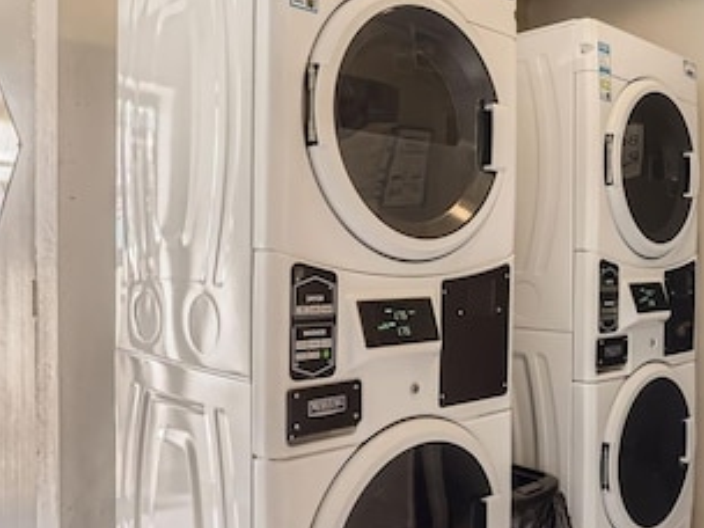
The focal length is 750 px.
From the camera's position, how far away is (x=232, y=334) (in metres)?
1.48

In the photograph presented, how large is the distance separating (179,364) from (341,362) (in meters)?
0.39

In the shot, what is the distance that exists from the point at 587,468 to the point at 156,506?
1234 millimetres

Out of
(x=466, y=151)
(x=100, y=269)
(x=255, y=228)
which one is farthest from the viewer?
(x=100, y=269)

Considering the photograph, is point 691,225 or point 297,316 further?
point 691,225

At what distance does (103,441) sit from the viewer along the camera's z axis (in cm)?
208

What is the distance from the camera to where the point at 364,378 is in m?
1.52

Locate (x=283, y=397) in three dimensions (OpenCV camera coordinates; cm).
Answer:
(-12, 25, 141)

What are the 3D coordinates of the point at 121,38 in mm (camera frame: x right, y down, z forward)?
(-538, -536, 1880)

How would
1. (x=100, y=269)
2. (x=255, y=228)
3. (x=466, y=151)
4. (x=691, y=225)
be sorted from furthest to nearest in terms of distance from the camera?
(x=691, y=225) → (x=100, y=269) → (x=466, y=151) → (x=255, y=228)

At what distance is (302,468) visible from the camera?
143 centimetres

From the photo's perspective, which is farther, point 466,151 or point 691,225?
point 691,225

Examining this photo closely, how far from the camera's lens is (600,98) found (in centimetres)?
220

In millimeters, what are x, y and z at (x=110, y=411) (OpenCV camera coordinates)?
(-639, 398, 2091)

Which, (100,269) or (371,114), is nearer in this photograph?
(371,114)

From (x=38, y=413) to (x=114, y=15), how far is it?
1.09 m

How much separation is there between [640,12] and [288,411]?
2.40 metres

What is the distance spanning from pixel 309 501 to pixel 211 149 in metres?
0.72

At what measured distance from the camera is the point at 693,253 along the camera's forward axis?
2.57 metres

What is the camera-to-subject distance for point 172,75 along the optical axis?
168 centimetres

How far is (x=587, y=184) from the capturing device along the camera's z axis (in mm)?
2193

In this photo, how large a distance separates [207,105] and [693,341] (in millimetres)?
1930

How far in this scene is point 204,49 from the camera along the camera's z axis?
1583 mm
